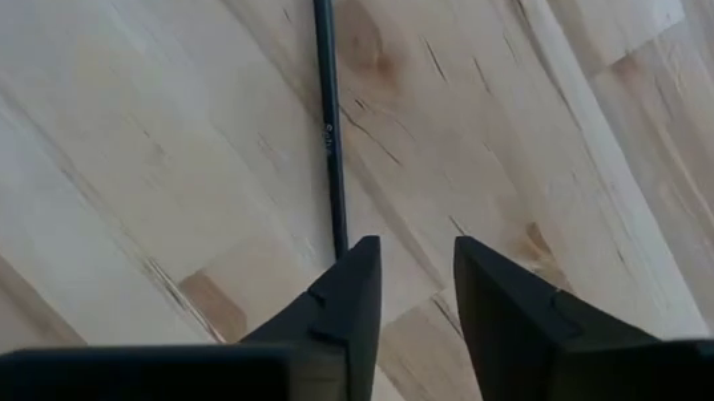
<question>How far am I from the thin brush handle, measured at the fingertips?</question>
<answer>0.091 m</answer>
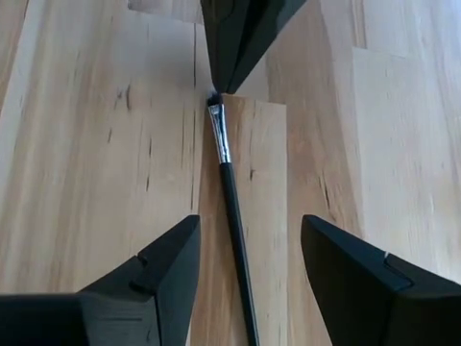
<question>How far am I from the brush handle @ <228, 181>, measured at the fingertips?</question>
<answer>0.041 m</answer>
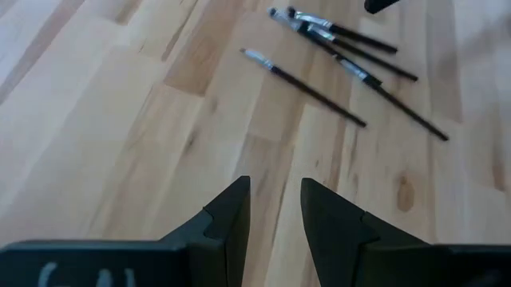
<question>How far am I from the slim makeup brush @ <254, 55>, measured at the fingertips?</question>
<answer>0.178 m</answer>
